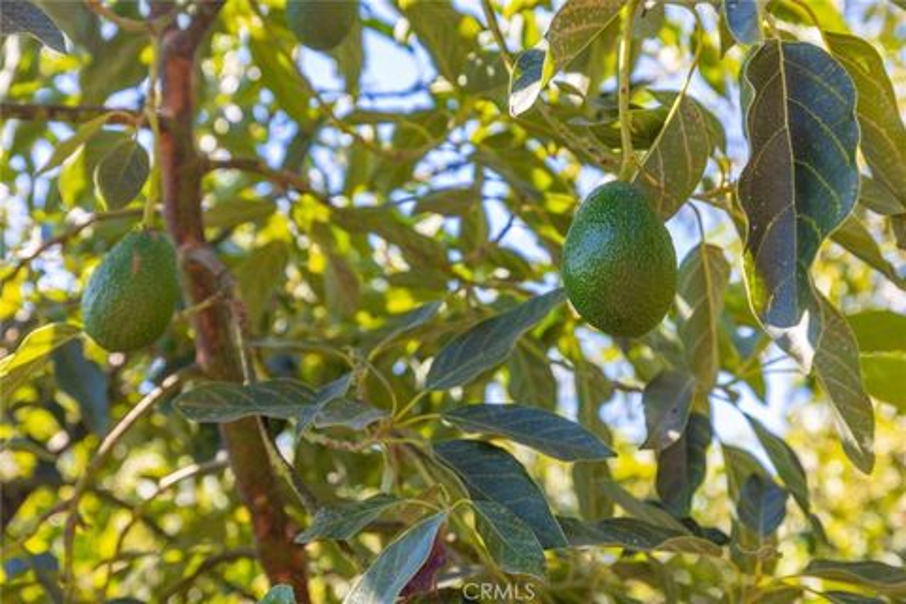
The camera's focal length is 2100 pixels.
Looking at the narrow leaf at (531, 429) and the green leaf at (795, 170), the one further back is the narrow leaf.
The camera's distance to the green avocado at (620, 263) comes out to 1.23 m.
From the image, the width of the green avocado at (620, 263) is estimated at 0.07 m.
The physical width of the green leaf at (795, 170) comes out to 0.06 m.
